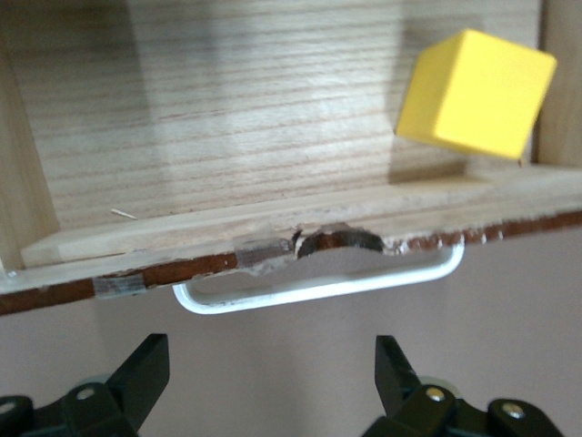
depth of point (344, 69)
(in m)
0.203m
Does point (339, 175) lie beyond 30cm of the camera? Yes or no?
no
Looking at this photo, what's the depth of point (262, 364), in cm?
35.7cm
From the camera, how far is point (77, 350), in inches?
13.2in
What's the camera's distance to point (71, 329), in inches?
13.0in
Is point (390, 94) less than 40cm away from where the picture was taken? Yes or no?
yes
